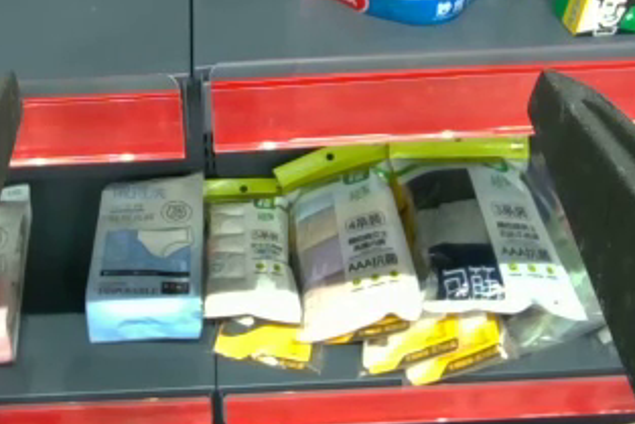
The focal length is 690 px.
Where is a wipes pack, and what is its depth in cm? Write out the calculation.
Position in the image: (145, 272)
Edge pixels: (143, 340), (145, 182)
Size in pixels = √((145 − 143)² + (340 − 182)²) = 158 px
True size ≈ 18.0 cm
Depth = focal length × true size / size in pixels = 690 × 18.0 / 158 = 78.6 cm
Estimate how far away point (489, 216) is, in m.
0.682
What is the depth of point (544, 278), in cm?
63.6
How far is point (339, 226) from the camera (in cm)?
72.7
